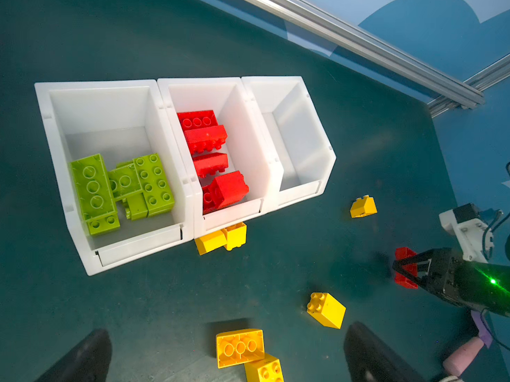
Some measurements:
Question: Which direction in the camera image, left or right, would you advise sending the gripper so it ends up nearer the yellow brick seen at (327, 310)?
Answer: Right

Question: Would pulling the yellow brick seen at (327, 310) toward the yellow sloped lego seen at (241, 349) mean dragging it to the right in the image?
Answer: No

